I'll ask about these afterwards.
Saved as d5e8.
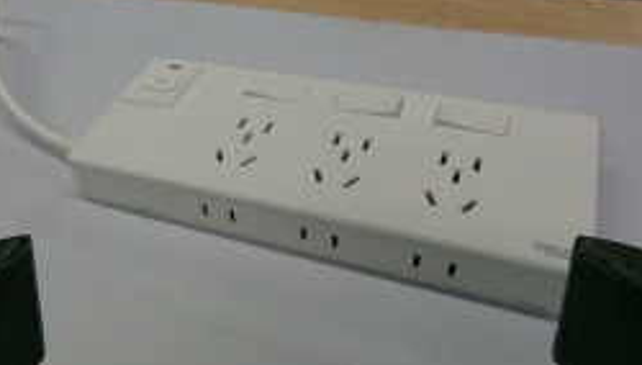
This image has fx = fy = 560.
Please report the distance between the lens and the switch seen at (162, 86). approximately 272mm
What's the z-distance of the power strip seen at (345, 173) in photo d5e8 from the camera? approximately 226mm
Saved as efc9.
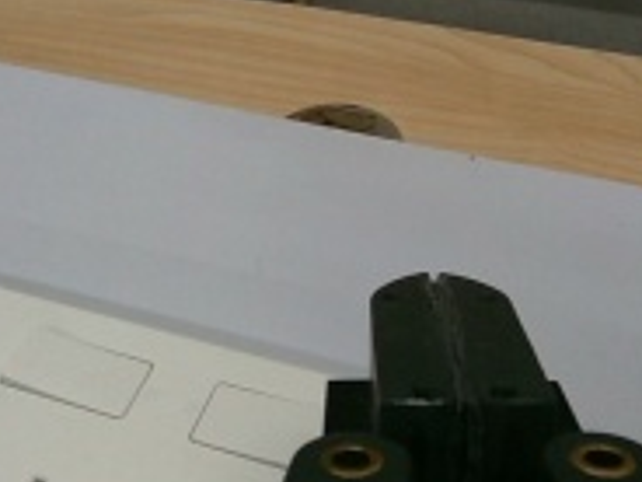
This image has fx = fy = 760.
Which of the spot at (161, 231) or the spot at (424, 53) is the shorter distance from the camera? the spot at (161, 231)
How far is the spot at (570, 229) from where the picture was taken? approximately 210mm
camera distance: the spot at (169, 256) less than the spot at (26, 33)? yes
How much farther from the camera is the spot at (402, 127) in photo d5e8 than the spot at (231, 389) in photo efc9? 94mm
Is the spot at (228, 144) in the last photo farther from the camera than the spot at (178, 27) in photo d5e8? no
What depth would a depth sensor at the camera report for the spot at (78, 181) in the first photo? approximately 249mm
